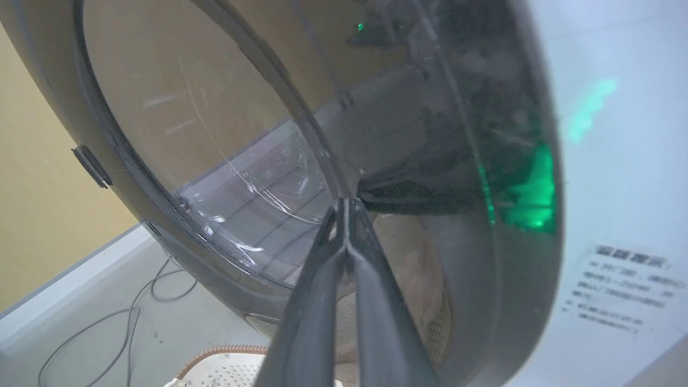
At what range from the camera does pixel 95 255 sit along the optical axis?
85.7cm

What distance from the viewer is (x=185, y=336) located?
24.34 inches

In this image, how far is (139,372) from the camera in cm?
56.2

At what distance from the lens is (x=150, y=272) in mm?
822

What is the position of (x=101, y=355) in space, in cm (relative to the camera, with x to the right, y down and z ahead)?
(-59.0, 40.0, 61.1)

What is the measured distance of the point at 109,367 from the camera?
58.1cm

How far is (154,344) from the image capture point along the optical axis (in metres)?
0.613

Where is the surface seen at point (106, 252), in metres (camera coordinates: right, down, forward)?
(-0.812, 0.209, 0.881)

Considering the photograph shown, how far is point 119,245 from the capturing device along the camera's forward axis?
2.975 ft

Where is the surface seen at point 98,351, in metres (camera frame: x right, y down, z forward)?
(-0.609, 0.397, 0.622)

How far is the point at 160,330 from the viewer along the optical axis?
2.109 ft

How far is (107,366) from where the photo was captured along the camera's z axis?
58.4 centimetres
